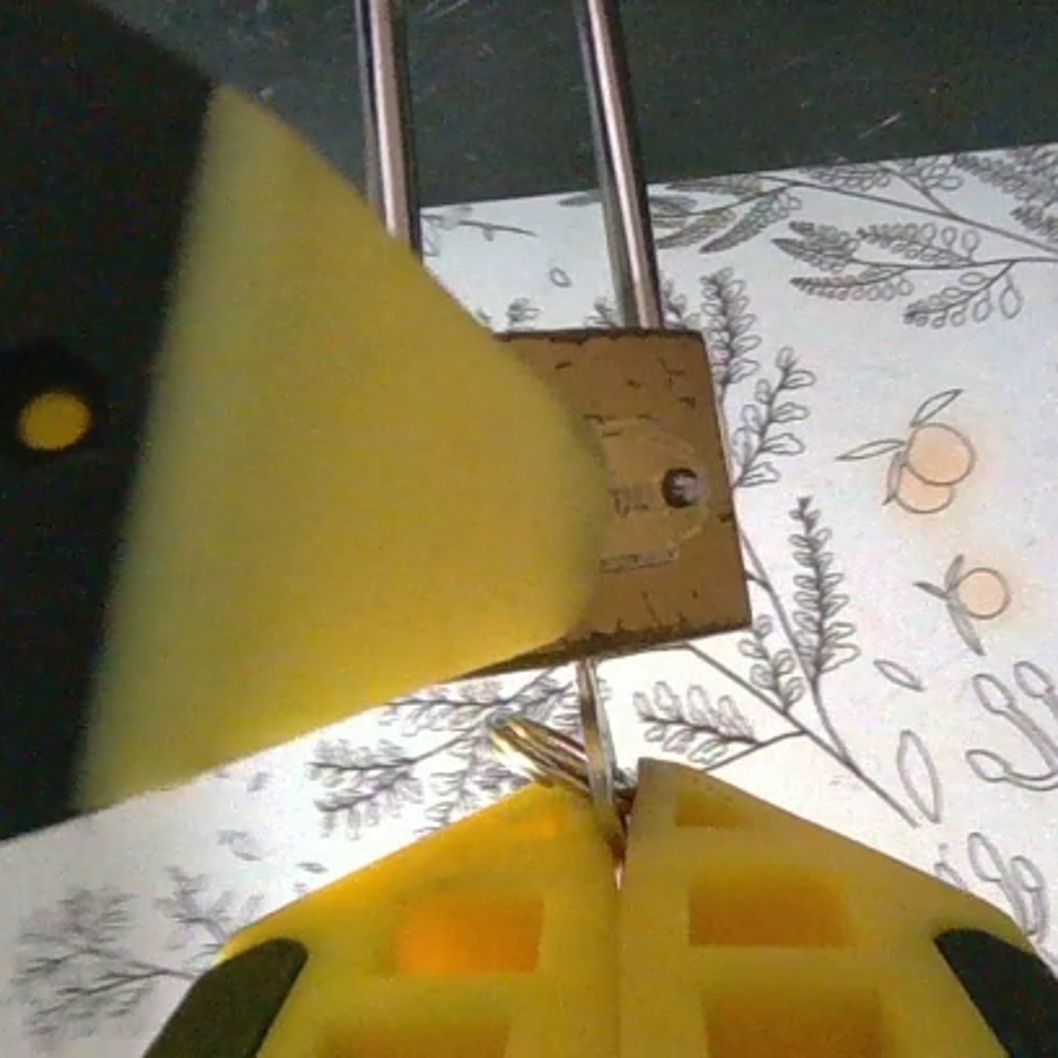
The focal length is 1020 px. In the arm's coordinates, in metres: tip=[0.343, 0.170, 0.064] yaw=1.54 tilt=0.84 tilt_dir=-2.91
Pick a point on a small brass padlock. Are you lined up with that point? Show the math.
Small brass padlock: pixel (639, 377)
Going straight down, the gripper lands at: (718, 820)
Error right in the image ≈ 0.009 m, ignoring height (the point only appears left of the landing spot because of the viewpoint)
Error up in the image ≈ 0.034 m
Image right, in the arm's axes = (cos(yaw), sin(yaw)) = (cos(1.54), sin(1.54)) = (0.031, 1.000)
Image up, in the arm's axes = (-sin(yaw), cos(yaw)) = (-1.000, 0.031)
Move = error right · image right + error up · image up = 0.009 · (0.031, 1.000) + 0.034 · (-1.000, 0.031) = (-0.034, 0.010) m
New position = tip + move = (0.343, 0.170) + (-0.034, 0.010) = (0.309, 0.180) m
Length of the move = √((-0.034)² + 0.010²) = 0.035 m
Lined up (within 0.02 m)? 0.035 ≥ 0.02, so no
